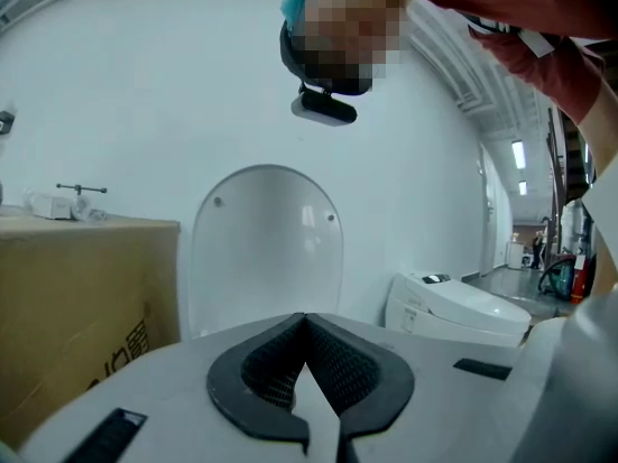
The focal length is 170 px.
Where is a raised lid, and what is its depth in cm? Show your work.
Position in the image: (266, 244)
Edge pixels: (189, 257), (341, 230)
Apparent size = sqrt((341 - 189)^2 + (257 - 230)^2) = 154 px
True size ≈ 35.4 cm
Depth = focal length * true size / apparent size = 170 * 35.4 / 154 = 39.1 cm
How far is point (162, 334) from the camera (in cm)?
31.4
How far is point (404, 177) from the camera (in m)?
0.895
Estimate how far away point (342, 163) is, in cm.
72.3
